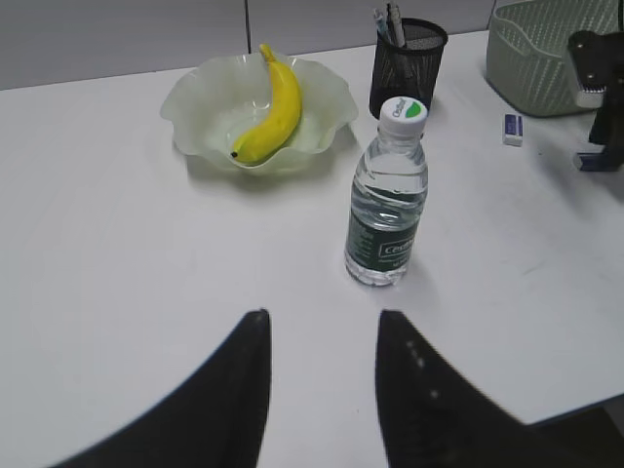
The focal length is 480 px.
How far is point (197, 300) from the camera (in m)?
0.420
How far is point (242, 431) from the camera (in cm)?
8.5
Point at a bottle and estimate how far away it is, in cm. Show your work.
Position in the image: (387, 209)
Edges: (352, 187), (426, 195)
Size in the image = √((426 - 352)² + (195 - 187)²) = 74 px
Real size ≈ 5.6 cm
Depth = focal length × real size / size in the image = 480 × 5.6 / 74 = 36.3 cm
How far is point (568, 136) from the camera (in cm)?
59.1
